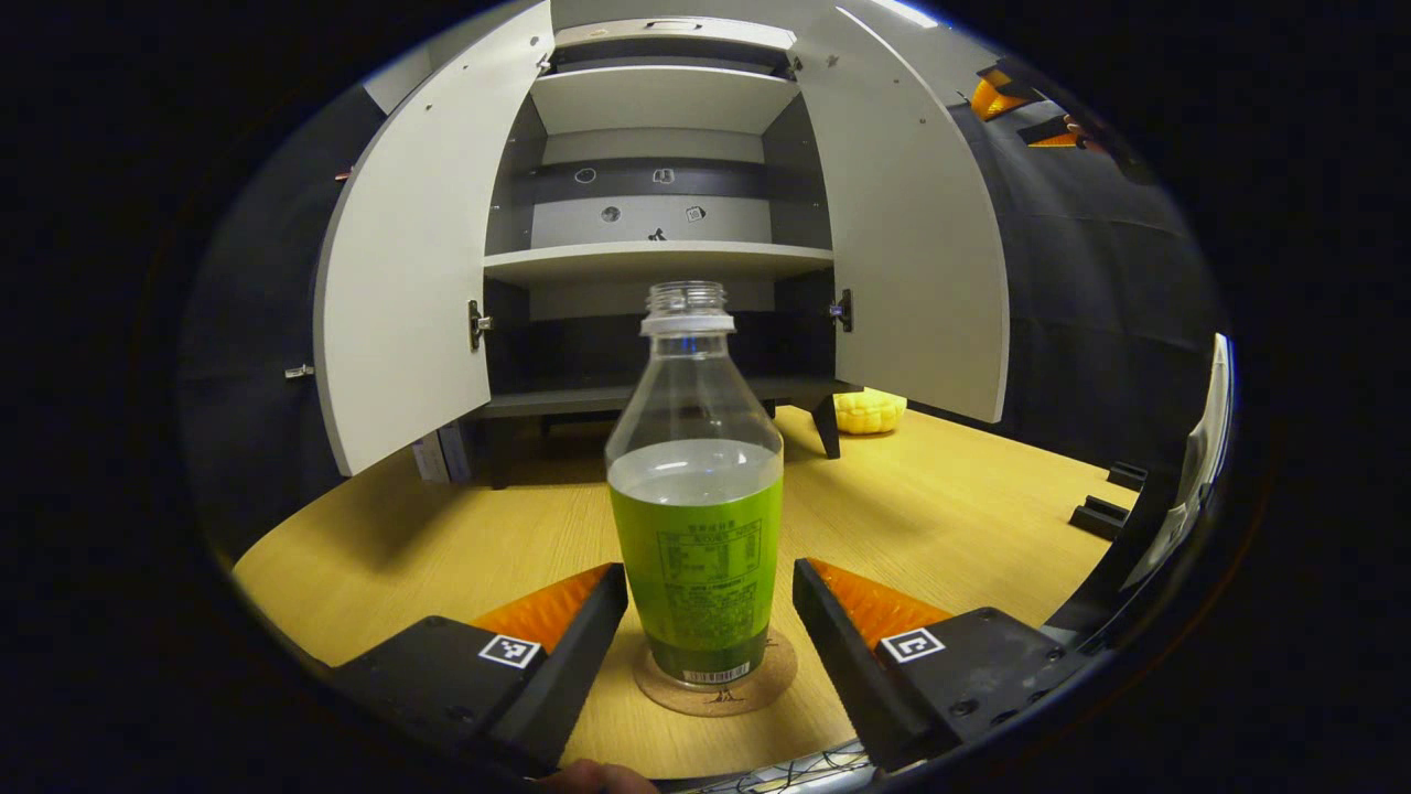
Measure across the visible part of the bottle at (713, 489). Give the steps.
Physical span ≈ 5.7 cm
Endpoints: (611, 495), (782, 486)
Span in the image = √((782 - 611)² + (495 - 486)²) = 171 px
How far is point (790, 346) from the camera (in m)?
0.583
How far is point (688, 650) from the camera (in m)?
0.113
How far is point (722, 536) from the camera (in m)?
0.102
